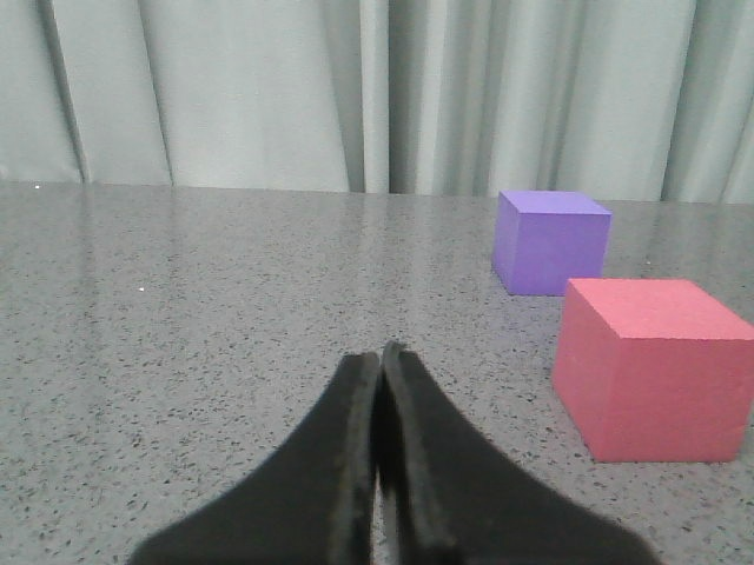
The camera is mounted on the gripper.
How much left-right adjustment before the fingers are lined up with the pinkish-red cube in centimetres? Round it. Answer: right 11
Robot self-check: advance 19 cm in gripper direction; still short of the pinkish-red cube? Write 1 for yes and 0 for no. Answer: 0
